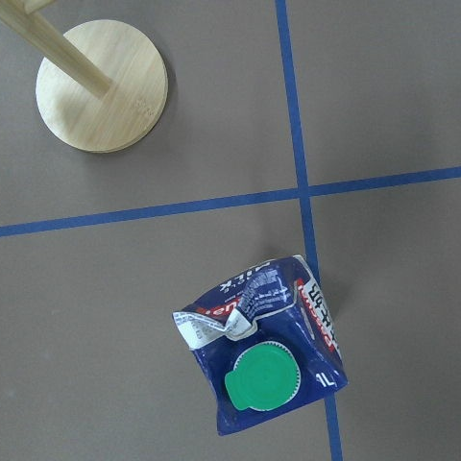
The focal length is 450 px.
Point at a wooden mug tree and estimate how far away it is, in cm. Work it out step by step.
Location: (101, 79)
Edges: (36, 82), (132, 28)
Size in pixels = sqrt((132 - 36)^2 + (82 - 28)^2) = 110 px
Physical size: about 10.7 cm
Depth = focal length * physical size / size in pixels = 450 * 10.7 / 110 = 43.8 cm
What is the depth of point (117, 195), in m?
0.43
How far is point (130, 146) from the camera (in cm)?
43.4
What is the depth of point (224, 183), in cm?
42.6
